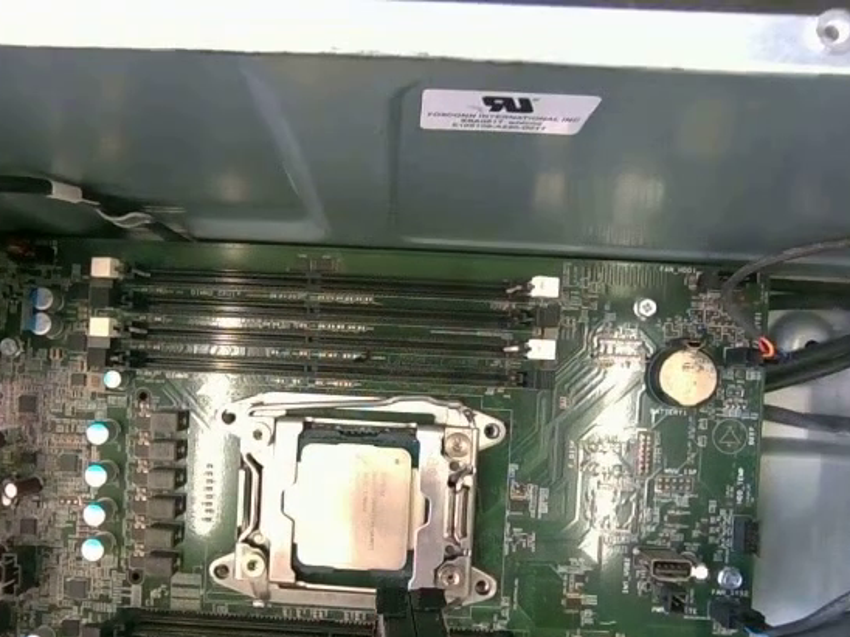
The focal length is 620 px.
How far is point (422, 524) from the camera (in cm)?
21.3
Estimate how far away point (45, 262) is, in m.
0.223
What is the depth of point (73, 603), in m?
0.224
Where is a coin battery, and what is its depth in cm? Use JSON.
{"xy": [683, 374], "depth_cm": 21.2}
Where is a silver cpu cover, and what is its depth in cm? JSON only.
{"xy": [459, 496], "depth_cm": 21.3}
